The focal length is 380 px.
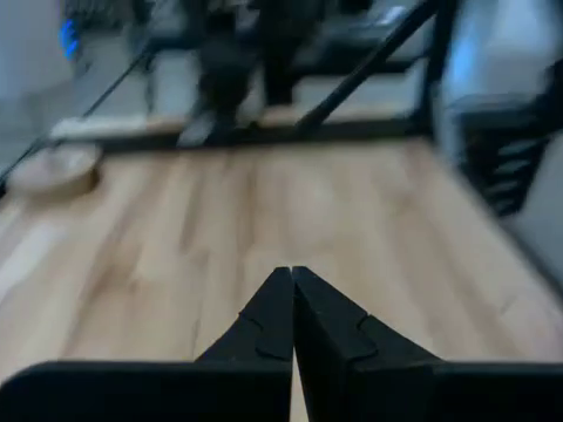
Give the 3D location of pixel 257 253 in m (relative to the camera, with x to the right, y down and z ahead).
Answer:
(-0.030, 0.053, 0.466)

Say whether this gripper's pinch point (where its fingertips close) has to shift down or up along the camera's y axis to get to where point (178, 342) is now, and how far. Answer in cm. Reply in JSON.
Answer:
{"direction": "down", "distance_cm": 10.8}

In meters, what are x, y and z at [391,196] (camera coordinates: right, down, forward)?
(0.158, -0.021, 0.562)

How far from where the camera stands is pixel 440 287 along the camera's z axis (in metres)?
0.41

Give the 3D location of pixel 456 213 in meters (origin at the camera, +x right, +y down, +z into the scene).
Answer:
(0.234, 0.004, 0.522)

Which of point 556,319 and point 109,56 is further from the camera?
point 109,56

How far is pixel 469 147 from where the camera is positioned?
725 mm

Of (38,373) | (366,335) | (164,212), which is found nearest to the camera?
(38,373)

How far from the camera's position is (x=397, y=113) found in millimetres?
774

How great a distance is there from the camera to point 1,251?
478mm

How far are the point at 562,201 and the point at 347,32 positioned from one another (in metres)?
1.66

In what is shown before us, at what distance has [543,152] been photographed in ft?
2.44

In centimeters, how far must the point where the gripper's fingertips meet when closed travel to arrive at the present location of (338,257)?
35.5

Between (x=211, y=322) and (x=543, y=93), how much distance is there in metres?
0.71

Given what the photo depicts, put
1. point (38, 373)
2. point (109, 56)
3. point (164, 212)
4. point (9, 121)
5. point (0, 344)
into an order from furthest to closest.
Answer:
point (109, 56), point (9, 121), point (164, 212), point (0, 344), point (38, 373)

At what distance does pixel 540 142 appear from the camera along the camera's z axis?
0.73 m

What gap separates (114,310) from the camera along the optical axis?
1.300 ft

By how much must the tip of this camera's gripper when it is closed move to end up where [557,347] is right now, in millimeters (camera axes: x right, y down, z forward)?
(243, 102, 242)

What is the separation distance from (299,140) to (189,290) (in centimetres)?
39.1

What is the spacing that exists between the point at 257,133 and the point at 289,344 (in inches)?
26.33

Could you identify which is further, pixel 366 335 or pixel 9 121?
pixel 9 121

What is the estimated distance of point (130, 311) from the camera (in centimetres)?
39.4

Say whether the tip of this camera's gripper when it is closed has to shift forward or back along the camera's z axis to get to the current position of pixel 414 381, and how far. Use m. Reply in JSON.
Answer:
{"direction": "back", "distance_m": 0.070}

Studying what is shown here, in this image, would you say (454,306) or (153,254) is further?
(153,254)

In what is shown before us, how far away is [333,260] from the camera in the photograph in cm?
45.2

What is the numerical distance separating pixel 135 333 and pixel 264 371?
0.38 m

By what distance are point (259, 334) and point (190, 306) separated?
1.166 ft
